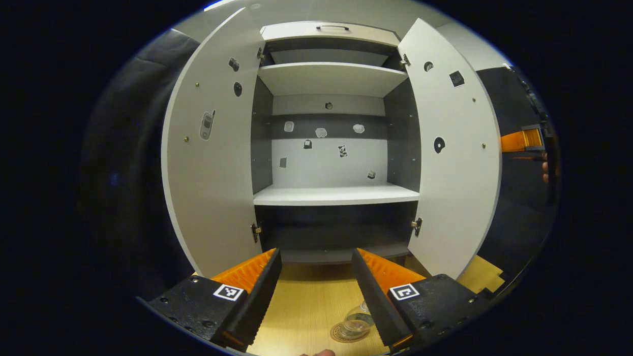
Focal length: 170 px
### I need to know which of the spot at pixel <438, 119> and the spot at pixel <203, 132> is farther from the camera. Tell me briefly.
The farther one is the spot at pixel <438, 119>.

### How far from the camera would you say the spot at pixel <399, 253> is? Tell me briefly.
Estimated at 381 millimeters.

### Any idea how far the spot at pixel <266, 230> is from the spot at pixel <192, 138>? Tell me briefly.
About 426 millimeters.

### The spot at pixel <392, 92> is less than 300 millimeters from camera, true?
Nope

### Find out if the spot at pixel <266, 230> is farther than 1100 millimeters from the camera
Nope

